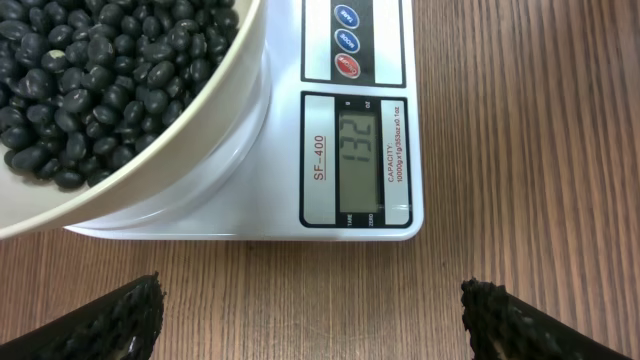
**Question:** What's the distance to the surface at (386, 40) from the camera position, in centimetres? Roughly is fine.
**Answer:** about 17 cm

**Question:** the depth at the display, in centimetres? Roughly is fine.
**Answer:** about 16 cm

